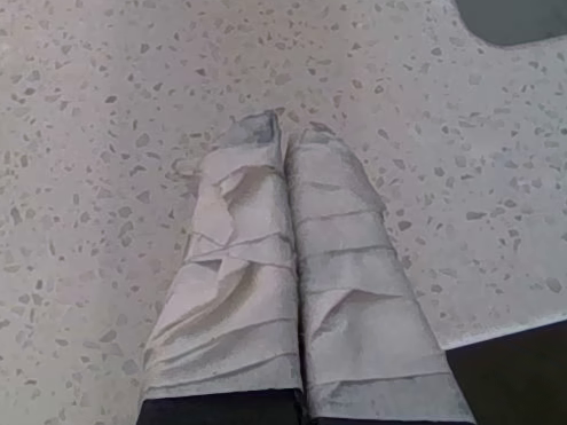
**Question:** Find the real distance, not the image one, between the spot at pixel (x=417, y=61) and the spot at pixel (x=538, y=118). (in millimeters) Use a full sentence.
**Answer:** From the spot at pixel (x=417, y=61) to the spot at pixel (x=538, y=118) it is 47 millimeters.

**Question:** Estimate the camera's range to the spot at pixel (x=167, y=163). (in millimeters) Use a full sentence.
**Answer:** The distance between the lens and the spot at pixel (x=167, y=163) is 262 millimeters.

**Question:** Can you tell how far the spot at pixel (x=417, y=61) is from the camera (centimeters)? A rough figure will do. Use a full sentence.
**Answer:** Looking through the camera, the spot at pixel (x=417, y=61) is about 28 centimeters away.

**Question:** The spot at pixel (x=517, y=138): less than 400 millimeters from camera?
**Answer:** Yes

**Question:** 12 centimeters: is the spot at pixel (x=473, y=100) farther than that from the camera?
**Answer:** Yes

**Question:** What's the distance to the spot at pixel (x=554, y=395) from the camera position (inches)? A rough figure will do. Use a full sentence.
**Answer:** Relative to the camera, the spot at pixel (x=554, y=395) sits at a depth of 45 inches.

